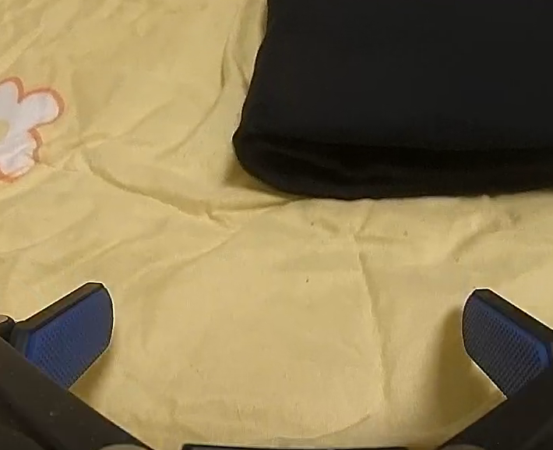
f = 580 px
1. Taking depth into account, what's the distance between the black pants at (529, 45) and the yellow bedspread at (30, 6)? In millimeters, please. Roughly is fine.
269 mm
2. Between the black pants at (529, 45) and the yellow bedspread at (30, 6), what's closest to the camera?
the black pants
3. Can you measure the spot at (337, 130) to the spot at (40, 174)? In millimeters, please. Roughly is fine.
124 mm
4. What depth would a depth sensor at the camera report for the spot at (506, 112)? In millimeters, please. Roughly is fine.
192 mm
5. I need to know: is the spot at (75, 8) nearer the camera than the spot at (413, 204) is? Write 1 for yes and 0 for no.
0
